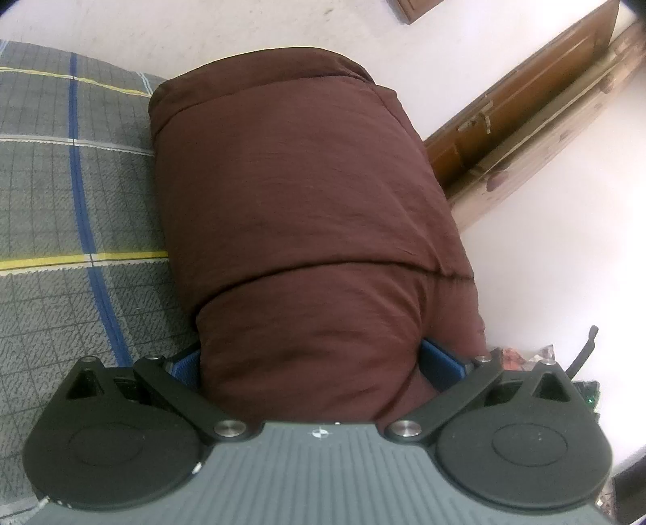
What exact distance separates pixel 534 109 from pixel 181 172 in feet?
4.899

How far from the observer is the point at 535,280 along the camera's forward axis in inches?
54.71

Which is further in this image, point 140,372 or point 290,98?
point 290,98

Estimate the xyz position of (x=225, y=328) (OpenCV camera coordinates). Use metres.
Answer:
(-0.036, 0.023, 0.112)

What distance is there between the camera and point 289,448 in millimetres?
54

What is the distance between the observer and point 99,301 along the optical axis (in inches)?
4.87

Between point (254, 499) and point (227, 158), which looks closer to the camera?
point (254, 499)

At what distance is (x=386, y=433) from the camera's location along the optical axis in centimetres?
6.1

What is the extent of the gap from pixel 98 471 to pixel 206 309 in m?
0.087

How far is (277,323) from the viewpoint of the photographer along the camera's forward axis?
0.106 m

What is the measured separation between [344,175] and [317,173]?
13mm

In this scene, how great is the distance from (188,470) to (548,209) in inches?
72.18

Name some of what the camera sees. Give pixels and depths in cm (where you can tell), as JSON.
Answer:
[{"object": "large maroon garment", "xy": [298, 211], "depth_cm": 12.6}, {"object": "grey plaid bedsheet", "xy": [60, 194]}, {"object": "pale wall", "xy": [201, 28], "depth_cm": 26.0}]

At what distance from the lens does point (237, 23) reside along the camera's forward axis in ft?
0.917

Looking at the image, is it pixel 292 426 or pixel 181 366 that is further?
pixel 181 366

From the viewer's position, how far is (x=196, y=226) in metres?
0.130

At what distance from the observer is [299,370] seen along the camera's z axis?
101 mm

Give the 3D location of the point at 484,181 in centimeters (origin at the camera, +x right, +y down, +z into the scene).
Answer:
(75.4, -40.3, 119.5)
